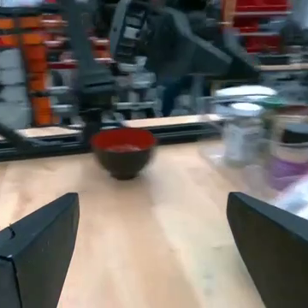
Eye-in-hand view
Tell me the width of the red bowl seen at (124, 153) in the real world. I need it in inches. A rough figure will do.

4 inches.

